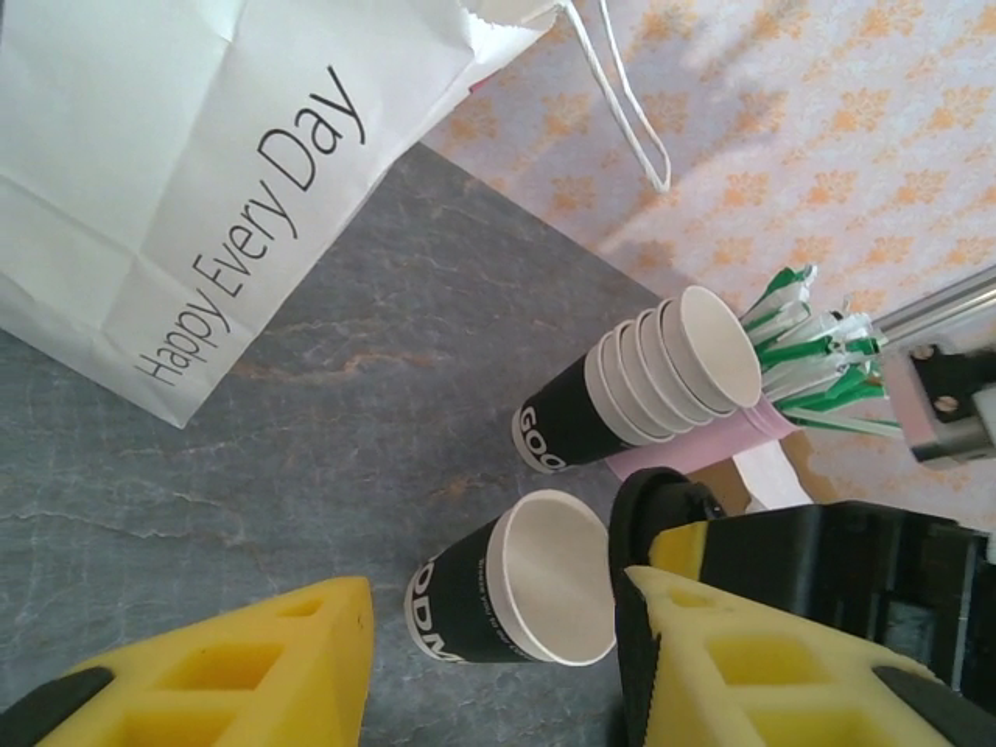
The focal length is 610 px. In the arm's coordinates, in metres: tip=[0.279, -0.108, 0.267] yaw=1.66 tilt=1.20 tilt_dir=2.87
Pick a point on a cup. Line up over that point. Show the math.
Cup: at (472, 599)
Spot straight below the gripper: (96, 722)
Gap right in the image ≈ 0.138 m
Gap up in the image ≈ 0.059 m
Image right, in the arm's axes = (cos(yaw), sin(yaw)) = (cos(1.66), sin(1.66)) = (-0.089, 0.996)
Image up, in the arm's axes = (-sin(yaw), cos(yaw)) = (-0.996, -0.089)
Move = gap right × image right + gap up × image up = 0.138 × (-0.089, 0.996) + 0.059 × (-0.996, -0.089) = (-0.071, 0.132) m
Goal = tip + move = (0.279, -0.108) + (-0.071, 0.132) = (0.208, 0.024) m
Length of the move = √((-0.071)² + 0.132²) = 0.150 m
Lined up already (within 0.02 m)? 0.150 ≥ 0.02, so no
